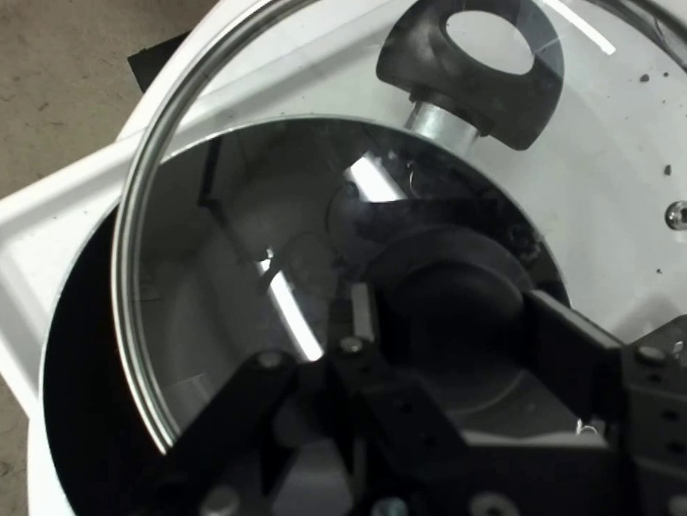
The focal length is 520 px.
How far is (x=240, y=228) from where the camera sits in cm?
22.1

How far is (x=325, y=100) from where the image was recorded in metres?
0.344

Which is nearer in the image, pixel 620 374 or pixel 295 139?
pixel 620 374

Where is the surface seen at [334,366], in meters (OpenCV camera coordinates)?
(-0.002, 0.025, 0.119)

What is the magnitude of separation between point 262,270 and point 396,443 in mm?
141

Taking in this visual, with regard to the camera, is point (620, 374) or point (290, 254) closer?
point (620, 374)

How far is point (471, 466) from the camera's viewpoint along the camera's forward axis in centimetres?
8.2

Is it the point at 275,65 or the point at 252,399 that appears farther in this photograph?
the point at 275,65

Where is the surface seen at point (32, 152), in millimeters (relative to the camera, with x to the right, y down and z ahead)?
(-687, -233, 1168)

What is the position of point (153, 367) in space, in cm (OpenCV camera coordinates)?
(-8.1, 4.7, 22.5)

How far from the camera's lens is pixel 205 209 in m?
0.221

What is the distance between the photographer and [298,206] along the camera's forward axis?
0.715 ft

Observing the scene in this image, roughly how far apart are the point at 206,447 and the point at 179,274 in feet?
0.465

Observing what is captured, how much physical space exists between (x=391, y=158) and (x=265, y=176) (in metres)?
0.053

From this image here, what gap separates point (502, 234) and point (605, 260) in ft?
0.645

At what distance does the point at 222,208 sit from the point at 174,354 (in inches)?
2.61

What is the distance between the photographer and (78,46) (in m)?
1.164

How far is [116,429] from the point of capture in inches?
12.41

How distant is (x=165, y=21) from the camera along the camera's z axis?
3.827ft

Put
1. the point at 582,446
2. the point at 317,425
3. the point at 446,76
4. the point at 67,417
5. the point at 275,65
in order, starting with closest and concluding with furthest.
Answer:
the point at 582,446 → the point at 317,425 → the point at 446,76 → the point at 67,417 → the point at 275,65

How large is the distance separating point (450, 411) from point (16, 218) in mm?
285

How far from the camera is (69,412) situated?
0.286m

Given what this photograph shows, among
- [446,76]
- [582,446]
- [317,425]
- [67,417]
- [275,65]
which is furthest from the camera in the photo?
[275,65]
